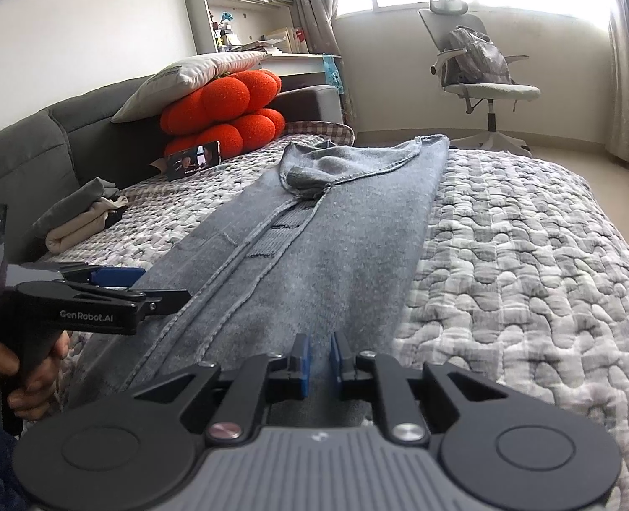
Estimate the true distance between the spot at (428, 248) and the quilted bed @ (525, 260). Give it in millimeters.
73
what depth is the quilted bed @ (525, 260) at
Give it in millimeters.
180
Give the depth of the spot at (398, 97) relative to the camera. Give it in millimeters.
2078
